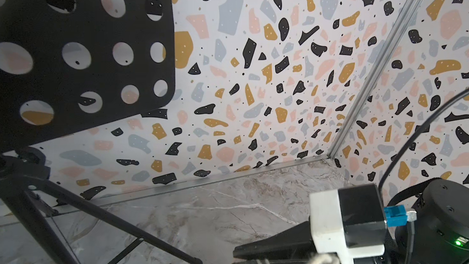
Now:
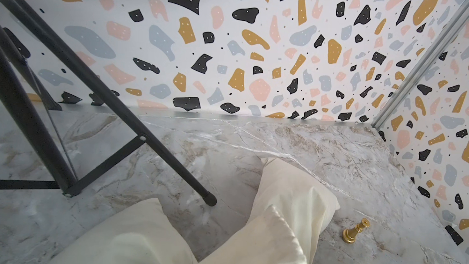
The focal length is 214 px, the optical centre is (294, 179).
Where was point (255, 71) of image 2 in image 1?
[219, 143]
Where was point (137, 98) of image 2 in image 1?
[121, 186]
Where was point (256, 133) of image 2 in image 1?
[228, 191]
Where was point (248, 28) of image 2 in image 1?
[209, 117]
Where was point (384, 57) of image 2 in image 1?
[323, 108]
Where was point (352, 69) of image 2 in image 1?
[300, 121]
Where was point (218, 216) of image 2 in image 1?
out of view
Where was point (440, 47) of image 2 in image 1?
[367, 92]
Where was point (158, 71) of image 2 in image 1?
[138, 163]
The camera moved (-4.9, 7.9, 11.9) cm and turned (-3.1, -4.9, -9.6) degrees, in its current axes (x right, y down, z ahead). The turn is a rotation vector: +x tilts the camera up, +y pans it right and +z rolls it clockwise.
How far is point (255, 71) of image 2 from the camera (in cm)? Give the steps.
Match in image 1: (219, 143)
Lens distortion: small, but non-square pixels can throw off triangulation
Depth ≈ 51.6 cm
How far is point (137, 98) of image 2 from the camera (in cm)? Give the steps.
Match in image 1: (121, 186)
Lens distortion: small, but non-square pixels can throw off triangulation
Depth ≈ 46.2 cm
